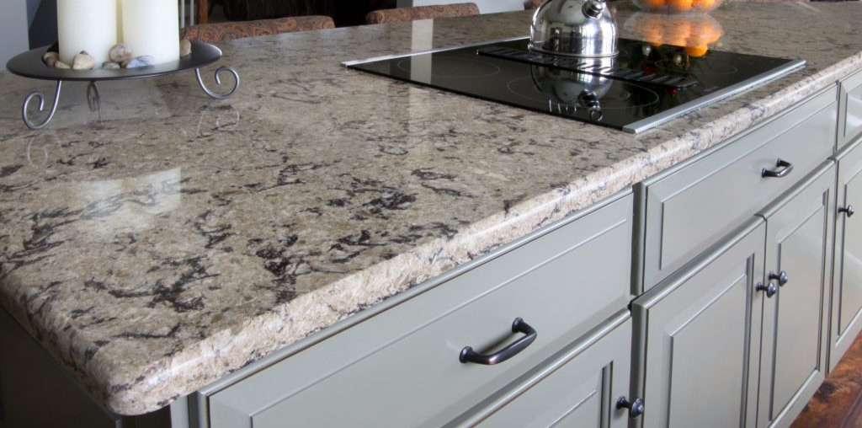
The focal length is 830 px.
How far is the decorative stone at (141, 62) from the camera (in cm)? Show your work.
Edge pixels: (124, 64), (154, 62)
Actual size ≈ 3.6 cm
Size in pixels = √((154 − 124)² + (64 − 62)²) = 30 px
Depth = focal length × actual size / size in pixels = 830 × 3.6 / 30 = 99.6 cm
